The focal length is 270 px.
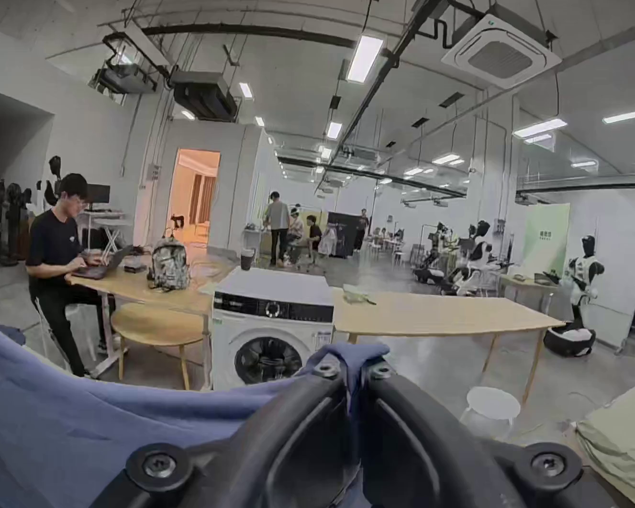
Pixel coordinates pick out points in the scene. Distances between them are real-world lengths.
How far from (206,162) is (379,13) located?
5.009 meters

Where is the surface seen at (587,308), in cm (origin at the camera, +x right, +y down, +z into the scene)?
(340.3, 79.3, 225.6)

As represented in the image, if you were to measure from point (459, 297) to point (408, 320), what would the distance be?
917 mm

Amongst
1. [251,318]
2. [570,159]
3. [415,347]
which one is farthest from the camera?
[570,159]

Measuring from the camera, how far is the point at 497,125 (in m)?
5.205

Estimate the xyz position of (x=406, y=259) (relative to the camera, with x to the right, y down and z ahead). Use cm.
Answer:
(250.4, 15.8, 739.7)

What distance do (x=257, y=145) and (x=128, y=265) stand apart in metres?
5.015

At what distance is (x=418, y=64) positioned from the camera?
16.174 ft

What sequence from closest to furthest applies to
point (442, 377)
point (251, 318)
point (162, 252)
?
1. point (251, 318)
2. point (162, 252)
3. point (442, 377)

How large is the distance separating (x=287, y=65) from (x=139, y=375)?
7.316 metres

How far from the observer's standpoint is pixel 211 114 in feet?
17.227

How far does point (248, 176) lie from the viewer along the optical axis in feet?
19.600

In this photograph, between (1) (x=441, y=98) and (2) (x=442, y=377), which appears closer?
(2) (x=442, y=377)

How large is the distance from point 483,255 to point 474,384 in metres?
2.173

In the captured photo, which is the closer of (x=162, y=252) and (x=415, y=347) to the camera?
(x=162, y=252)

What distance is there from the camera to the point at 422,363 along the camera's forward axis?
8.239 ft

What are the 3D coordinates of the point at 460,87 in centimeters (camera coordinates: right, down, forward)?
(357.0, -427.9, 541.1)

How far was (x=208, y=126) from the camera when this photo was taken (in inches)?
223.13

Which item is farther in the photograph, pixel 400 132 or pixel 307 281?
pixel 400 132

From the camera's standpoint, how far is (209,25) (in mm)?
2707

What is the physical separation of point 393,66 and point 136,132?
5.377 metres

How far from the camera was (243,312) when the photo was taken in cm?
124.0

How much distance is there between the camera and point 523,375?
6.792 ft
